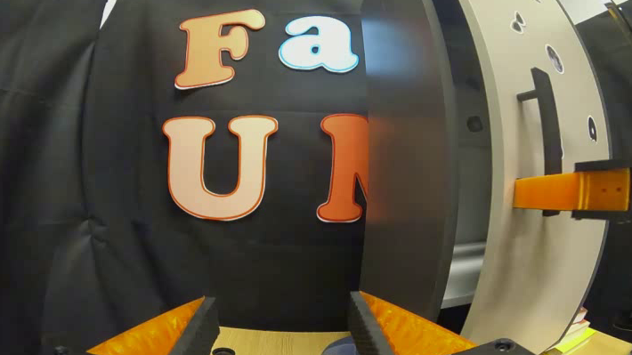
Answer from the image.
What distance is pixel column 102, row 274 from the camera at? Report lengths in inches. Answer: 23.4 in
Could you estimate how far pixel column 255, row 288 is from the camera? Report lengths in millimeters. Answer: 681 mm
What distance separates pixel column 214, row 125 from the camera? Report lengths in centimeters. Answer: 69.1 cm
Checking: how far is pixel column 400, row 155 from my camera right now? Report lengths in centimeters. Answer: 41.0 cm
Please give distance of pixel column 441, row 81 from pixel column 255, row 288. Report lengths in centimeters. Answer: 67.8 cm
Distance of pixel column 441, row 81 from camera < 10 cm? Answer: nope
